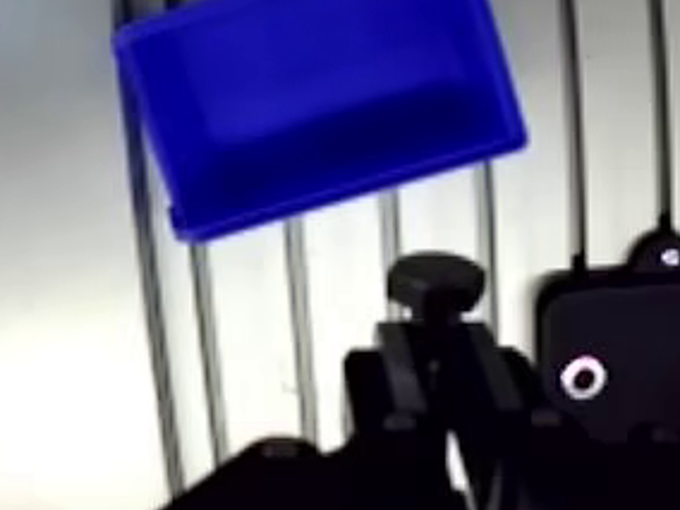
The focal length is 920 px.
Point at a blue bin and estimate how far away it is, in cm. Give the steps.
Location: (322, 89)
Endpoints: (149, 138), (497, 31)
Apparent span = sqrt((497 - 149)^2 + (138 - 31)^2) = 364 px
Real span: about 17.1 cm
Depth = focal length * real span / apparent span = 920 * 17.1 / 364 = 43.2 cm
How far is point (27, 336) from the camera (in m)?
0.486
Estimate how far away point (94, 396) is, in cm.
49.1
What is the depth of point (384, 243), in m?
0.479
